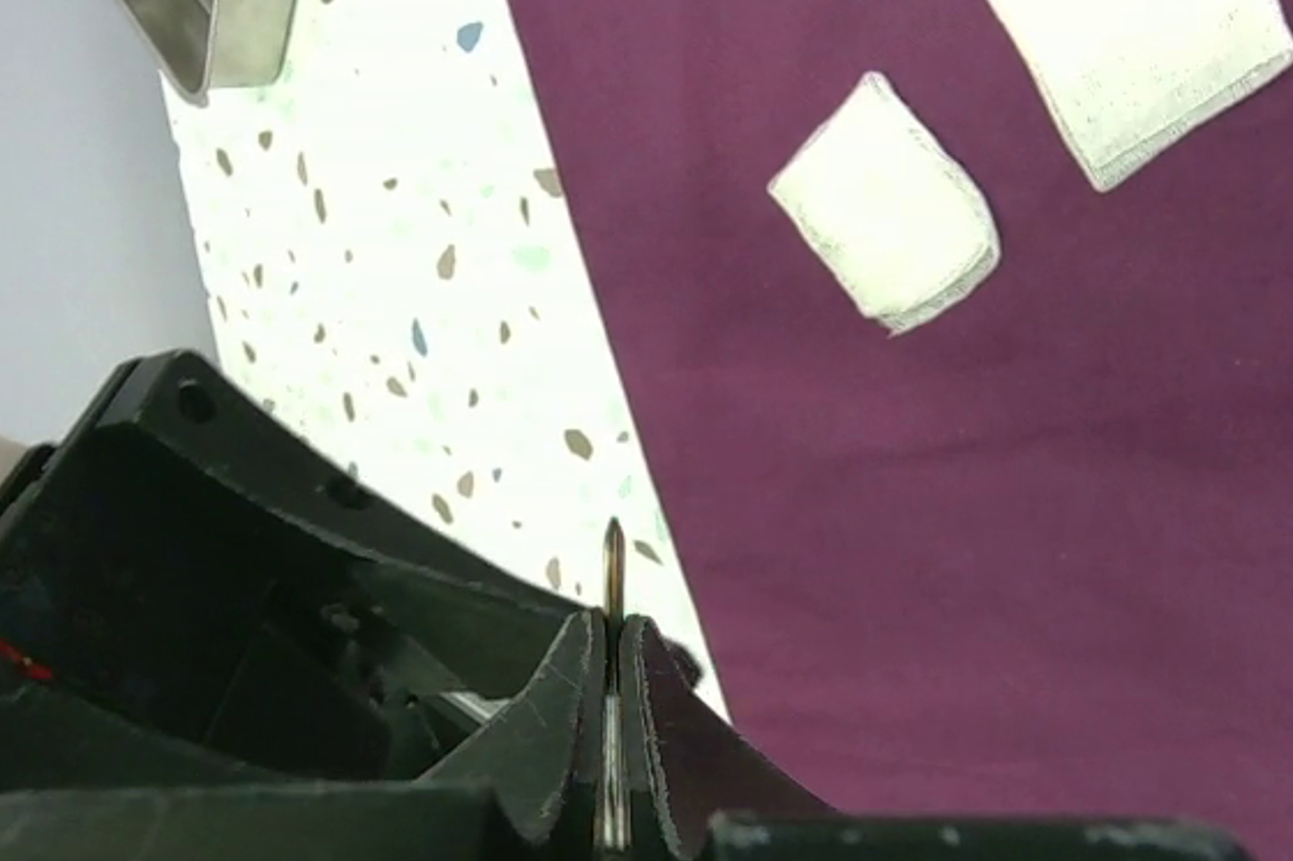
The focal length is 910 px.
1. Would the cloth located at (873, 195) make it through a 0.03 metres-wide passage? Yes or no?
no
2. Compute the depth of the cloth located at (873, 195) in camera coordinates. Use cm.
27.6 centimetres
